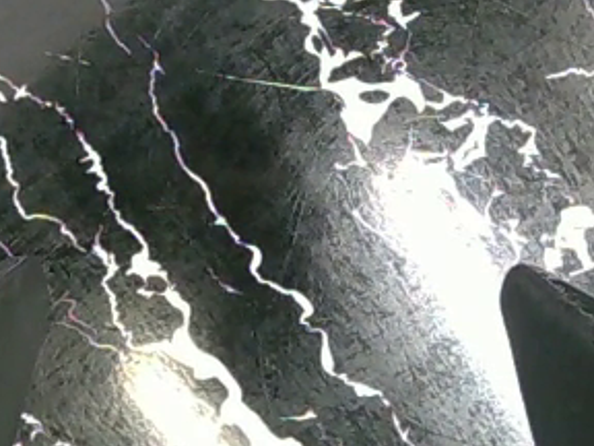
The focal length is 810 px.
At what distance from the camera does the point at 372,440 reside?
27.6 centimetres

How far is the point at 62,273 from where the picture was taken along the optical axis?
0.26 m

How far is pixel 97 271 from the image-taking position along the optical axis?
26.3 cm

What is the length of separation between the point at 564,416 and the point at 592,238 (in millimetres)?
164

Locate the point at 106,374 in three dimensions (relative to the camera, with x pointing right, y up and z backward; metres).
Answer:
(-0.063, -0.050, -0.266)

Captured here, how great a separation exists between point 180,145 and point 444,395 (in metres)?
0.12

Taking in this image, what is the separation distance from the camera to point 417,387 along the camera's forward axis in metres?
0.28

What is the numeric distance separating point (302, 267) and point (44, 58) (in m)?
0.11

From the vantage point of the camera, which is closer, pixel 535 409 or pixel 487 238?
pixel 535 409

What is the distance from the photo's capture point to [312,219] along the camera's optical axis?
0.875 feet

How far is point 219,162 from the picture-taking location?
26.2 cm

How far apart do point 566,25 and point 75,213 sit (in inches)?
6.84

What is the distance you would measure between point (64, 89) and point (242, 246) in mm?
77

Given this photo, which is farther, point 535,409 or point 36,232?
point 36,232

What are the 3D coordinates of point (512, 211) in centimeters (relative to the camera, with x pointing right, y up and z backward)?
(7.2, 0.4, -27.2)

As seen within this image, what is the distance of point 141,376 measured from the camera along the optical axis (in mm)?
267

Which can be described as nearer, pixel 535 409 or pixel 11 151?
pixel 535 409

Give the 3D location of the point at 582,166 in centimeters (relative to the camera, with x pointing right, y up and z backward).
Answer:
(9.6, 1.9, -27.2)

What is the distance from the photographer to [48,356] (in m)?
0.26

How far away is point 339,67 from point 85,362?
5.03 inches

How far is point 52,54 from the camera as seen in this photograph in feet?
0.83
